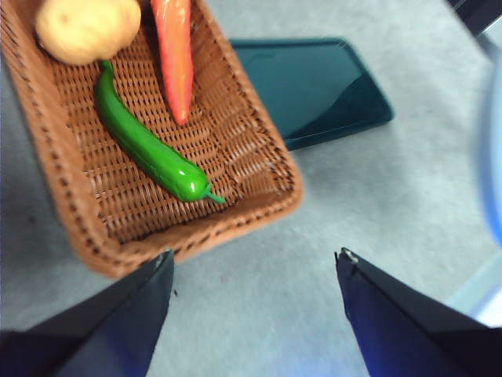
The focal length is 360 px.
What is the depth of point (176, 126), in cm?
35.2
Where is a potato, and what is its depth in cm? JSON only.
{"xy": [87, 27], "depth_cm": 29.6}
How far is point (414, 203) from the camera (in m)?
0.493
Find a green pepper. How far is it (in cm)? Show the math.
Pixel: (150, 150)
Edges: (96, 82), (197, 200)
Span in pixels = √((197 - 96)² + (200 - 82)²) = 155 px
Real span ≈ 14.0 cm
Distance = focal length · real span / span in pixels = 360 · 14.0 / 155 = 32.5 cm
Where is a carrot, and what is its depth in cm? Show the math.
Pixel: (176, 55)
Edges: (161, 63), (192, 61)
Span in pixels = √((192 - 161)² + (63 - 61)²) = 31 px
Real span ≈ 3.0 cm
Distance = focal length · real span / span in pixels = 360 · 3.0 / 31 = 34.8 cm
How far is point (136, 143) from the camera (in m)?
0.297
